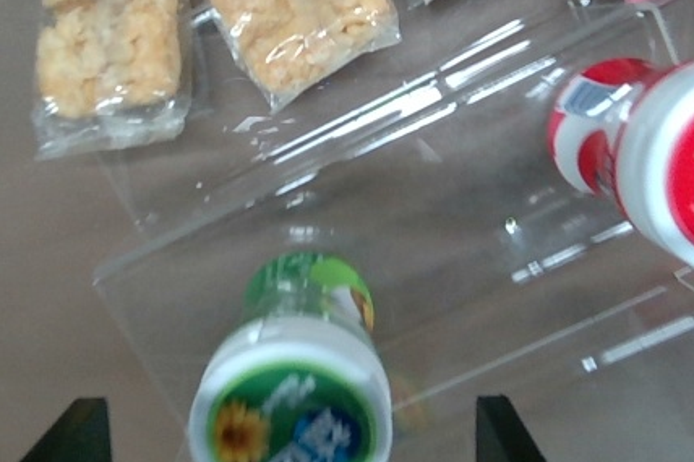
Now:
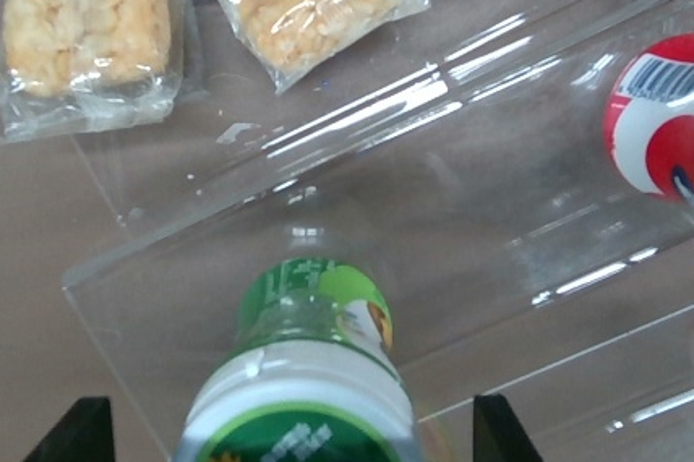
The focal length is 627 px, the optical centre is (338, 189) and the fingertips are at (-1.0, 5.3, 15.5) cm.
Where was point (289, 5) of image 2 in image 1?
[281, 38]
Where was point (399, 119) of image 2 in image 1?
[380, 131]
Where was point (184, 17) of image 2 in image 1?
[191, 46]
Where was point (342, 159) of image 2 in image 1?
[331, 167]
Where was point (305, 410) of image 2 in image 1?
[295, 366]
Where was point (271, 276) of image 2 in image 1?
[270, 268]
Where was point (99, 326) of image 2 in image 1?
[124, 314]
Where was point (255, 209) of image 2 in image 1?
[256, 212]
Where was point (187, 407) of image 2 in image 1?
[200, 372]
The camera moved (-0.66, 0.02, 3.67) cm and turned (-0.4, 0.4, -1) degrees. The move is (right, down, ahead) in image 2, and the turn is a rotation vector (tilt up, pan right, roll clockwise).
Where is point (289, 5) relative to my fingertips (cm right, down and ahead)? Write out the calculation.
In image 1: (281, 38)
Lens distortion: small
Corrected for the turn = (281, 38) rotated by (0.4, -0.4, 1) degrees = (279, 32)
Disparity in y = 32 − 5 = 27 px
Pixels from centre = 32 − 189 = -157 px
Depth = (focal length × move down − pixels from centre × move ahead) ÷ disparity = (627 × 0.02 − (-157) × 3.67) ÷ 27 = (12.54 − (-576.19)) ÷ 27 = 588.73 ÷ 27 = 21.8 cm
Right of the camera = (x − centre x) × depth ÷ focal length = (289 − 338) × 21.8 ÷ 627 = -1.7 cm
Down from the camera = (y − centre y) × depth ÷ focal length = (5 − 189) × 21.8 ÷ 627 = -6.4 cm
Offset = (right, down, depth) − fingertips = (-1.7, -6.4, 21.8) − (-1.0, 5.3, 15.5) = (-0.7, -11.7, 6.3) cm
Between the fingers? no
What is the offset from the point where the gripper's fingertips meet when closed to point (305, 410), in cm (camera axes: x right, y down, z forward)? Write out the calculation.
In image 1: (295, 366)
Lens distortion: small
Corrected for the turn = (295, 366) rotated by (0.4, -0.4, 1) degrees = (288, 361)
Disparity in y = 361 − 410 = -49 px
Pixels from centre = 361 − 189 = 172 px
Depth = (focal length × move down − pixels from centre × move ahead) ÷ disparity = (627 × 0.02 − 172 × 3.67) ÷ (-49) = (12.54 − 631.24) ÷ (-49) = -618.7 ÷ (-49) = 12.6 cm
Right of the camera = (x − centre x) × depth ÷ focal length = (305 − 338) × 12.6 ÷ 627 = -0.7 cm
Down from the camera = (y − centre y) × depth ÷ focal length = (410 − 189) × 12.6 ÷ 627 = 4.4 cm
Offset = (right, down, depth) − fingertips = (-0.7, 4.4, 12.6) − (-1.0, 5.3, 15.5) = (0.3, -0.9, -2.9) cm
Between the fingers? maybe
